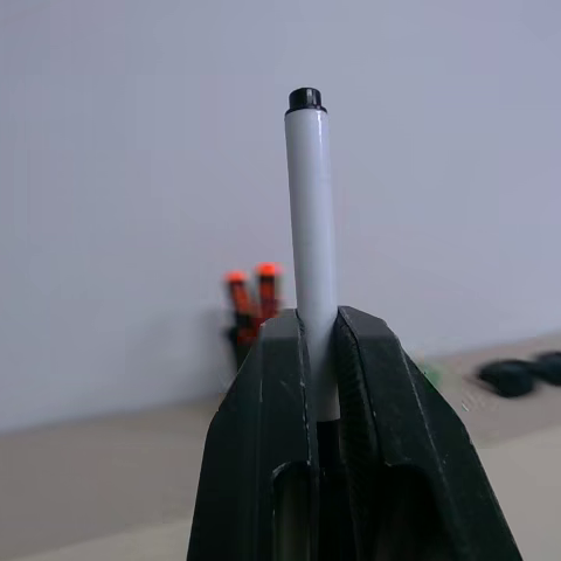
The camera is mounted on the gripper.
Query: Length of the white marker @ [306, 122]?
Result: I make the white marker @ [306, 122] about 6.7 centimeters.
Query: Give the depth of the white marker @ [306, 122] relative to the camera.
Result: Looks like 9.3 centimeters.
